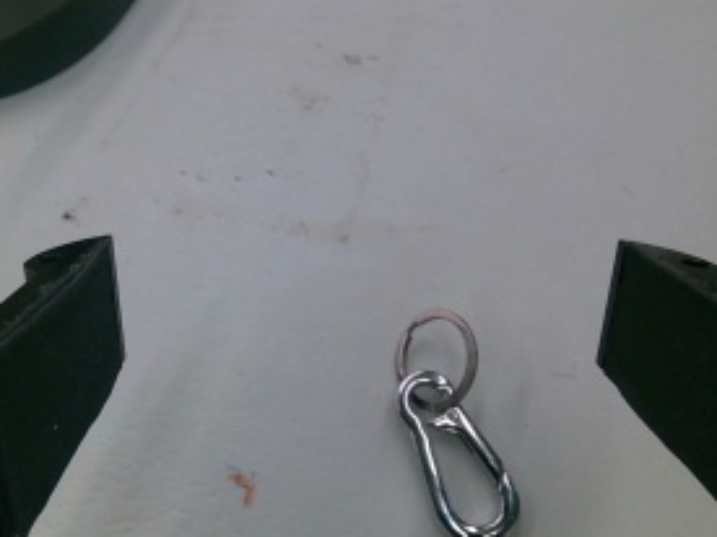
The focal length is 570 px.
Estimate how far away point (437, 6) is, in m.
0.277
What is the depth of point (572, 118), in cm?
22.6
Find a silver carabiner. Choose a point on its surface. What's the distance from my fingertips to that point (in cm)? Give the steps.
Where the fingertips would meet: at (352, 273), depth ≈ 11.4 cm
Silver carabiner: at (450, 424), depth ≈ 16.9 cm
Forward = object depth - fingertip depth = 16.9 - 11.4 = 5.5 cm
Right of the fingertips ≈ 3.4 cm
Down from the fingertips ≈ 4.9 cm
Total distance = √(forward² + right² + down²) = √(5.5² + 3.4² + 4.9²) = 8.1 cm
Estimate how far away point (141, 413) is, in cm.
18.8
